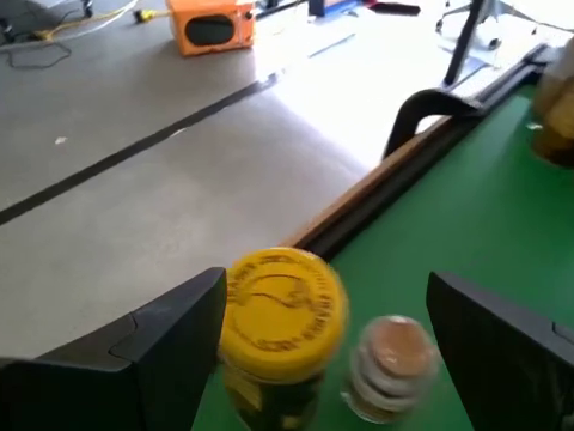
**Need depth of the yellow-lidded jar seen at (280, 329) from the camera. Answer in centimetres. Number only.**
13.1

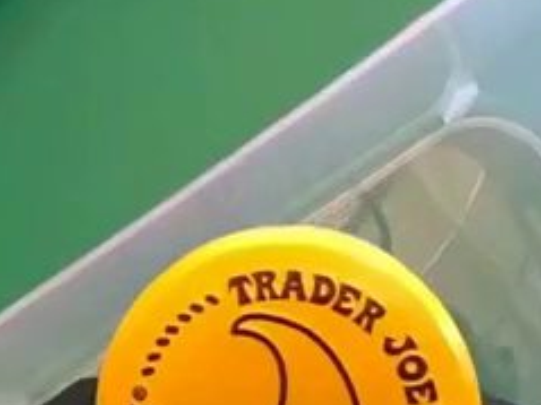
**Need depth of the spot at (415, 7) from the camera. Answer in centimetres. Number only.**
20.8

